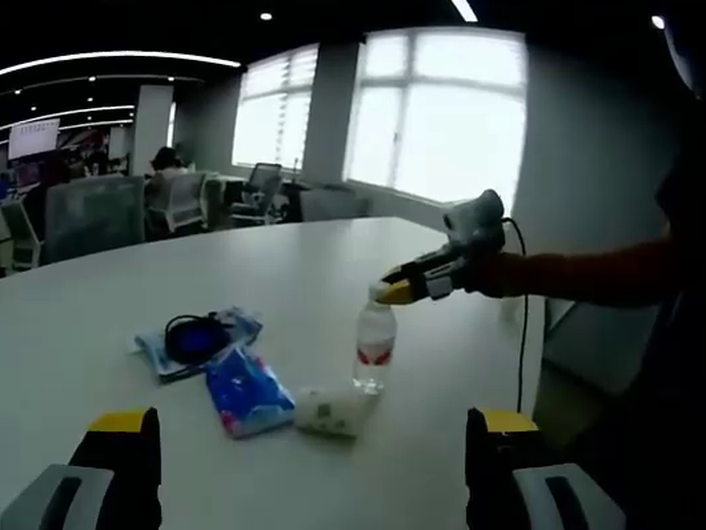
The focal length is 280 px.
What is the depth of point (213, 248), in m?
0.864
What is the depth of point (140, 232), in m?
0.951
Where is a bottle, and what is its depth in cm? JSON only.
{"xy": [376, 321], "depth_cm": 36.4}
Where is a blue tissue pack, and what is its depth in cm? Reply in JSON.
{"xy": [252, 401], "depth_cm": 34.4}
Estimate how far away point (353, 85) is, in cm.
230.0
